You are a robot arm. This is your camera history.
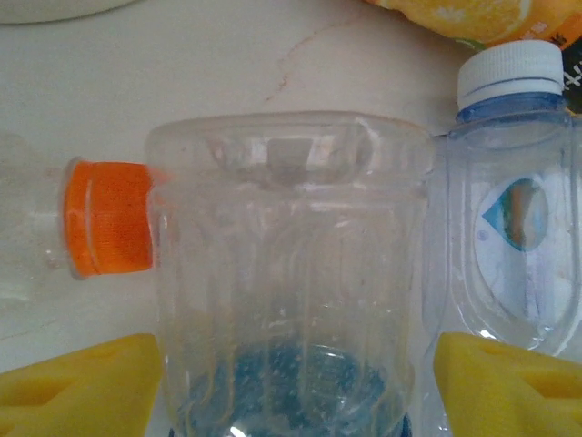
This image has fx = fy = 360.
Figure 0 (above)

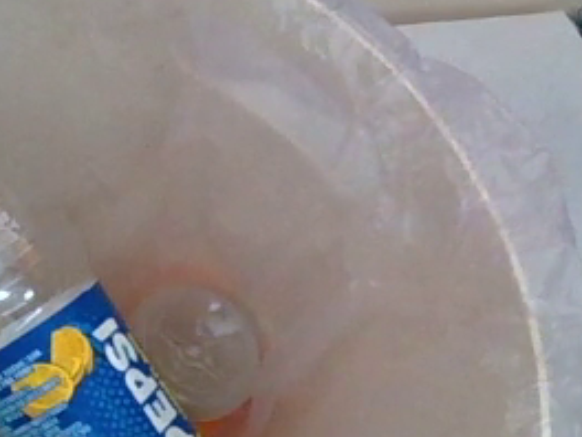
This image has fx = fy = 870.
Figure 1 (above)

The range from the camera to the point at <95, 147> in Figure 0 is 12.1 cm.
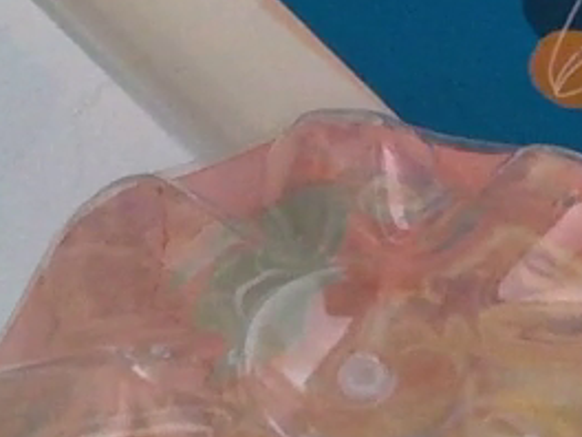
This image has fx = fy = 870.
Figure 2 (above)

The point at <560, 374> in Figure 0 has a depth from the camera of 6.9 cm.
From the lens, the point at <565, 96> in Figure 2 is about 63.3 cm away.
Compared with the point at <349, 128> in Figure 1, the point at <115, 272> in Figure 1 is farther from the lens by 10.9 cm.
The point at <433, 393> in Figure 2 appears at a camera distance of 6.0 cm.
